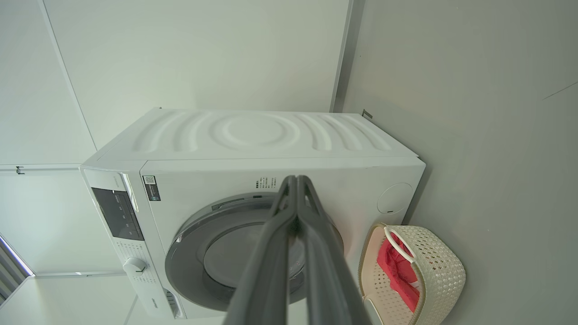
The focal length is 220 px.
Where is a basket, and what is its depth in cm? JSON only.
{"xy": [436, 264], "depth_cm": 44.0}
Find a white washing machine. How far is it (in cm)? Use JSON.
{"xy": [183, 178], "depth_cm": 46.2}
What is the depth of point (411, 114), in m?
0.63
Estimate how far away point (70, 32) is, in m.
0.78
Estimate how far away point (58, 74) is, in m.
0.89
